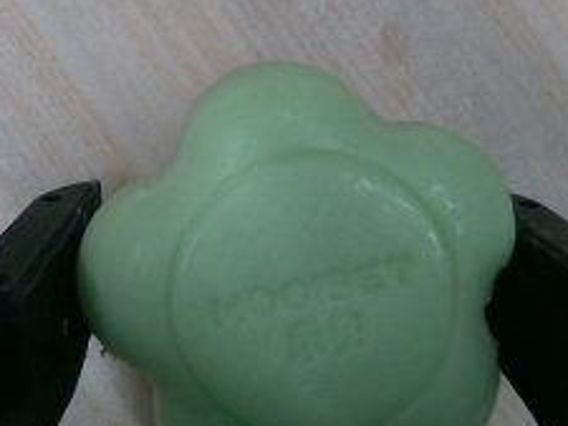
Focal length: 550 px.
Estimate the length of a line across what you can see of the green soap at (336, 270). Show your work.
Physical span ≈ 5.2 cm
Opposite edges: (79, 270), (496, 270)
Apparent span = 496 − 79 = 417 px
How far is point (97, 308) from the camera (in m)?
0.068
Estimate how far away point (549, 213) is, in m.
0.082
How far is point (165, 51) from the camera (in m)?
0.107
